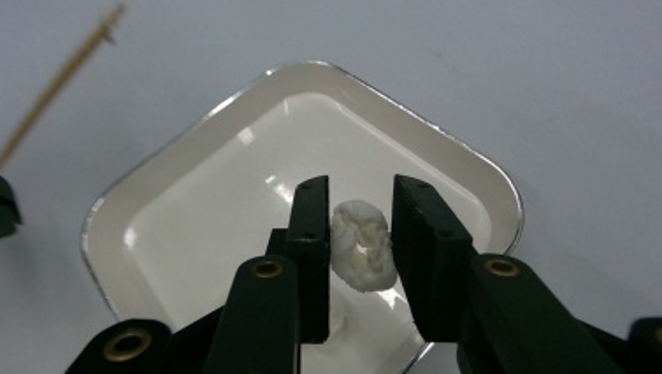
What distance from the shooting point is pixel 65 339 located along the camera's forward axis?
16.5 cm

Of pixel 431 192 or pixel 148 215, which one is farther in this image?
pixel 148 215

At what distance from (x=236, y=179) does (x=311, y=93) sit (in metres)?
0.066

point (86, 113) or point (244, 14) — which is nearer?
point (86, 113)

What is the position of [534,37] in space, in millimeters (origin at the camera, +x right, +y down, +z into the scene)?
(116, -85, 215)

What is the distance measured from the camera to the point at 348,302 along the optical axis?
15.1 centimetres

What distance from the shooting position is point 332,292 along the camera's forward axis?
0.154 meters

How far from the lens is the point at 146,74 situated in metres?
0.259

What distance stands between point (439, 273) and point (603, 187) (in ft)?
0.429

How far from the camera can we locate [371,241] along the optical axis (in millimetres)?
91

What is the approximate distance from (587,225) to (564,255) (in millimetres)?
17

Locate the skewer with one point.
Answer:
(44, 95)

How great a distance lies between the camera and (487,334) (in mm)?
60

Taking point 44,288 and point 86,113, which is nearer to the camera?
point 44,288

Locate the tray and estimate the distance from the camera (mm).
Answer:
[485,164], 155 mm

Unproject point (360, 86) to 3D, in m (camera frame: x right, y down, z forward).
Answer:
(0.015, -0.050, 0.192)

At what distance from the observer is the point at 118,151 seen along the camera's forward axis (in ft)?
0.730

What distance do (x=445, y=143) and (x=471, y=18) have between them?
0.114 m

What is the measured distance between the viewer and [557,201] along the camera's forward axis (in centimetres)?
16.2
